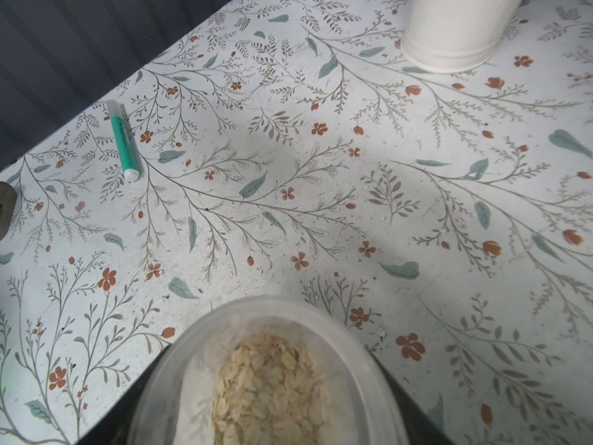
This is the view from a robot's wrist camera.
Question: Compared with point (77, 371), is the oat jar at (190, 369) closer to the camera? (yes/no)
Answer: yes

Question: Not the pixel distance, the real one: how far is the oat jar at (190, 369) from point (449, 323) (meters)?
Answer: Around 0.177 m, point to point.

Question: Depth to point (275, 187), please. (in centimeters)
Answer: About 24.0 cm from the camera.

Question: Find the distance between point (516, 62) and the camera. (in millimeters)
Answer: Around 278 mm.

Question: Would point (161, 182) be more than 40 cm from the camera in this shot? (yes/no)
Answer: no

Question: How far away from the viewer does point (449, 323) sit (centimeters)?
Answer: 18.4 cm, roughly.

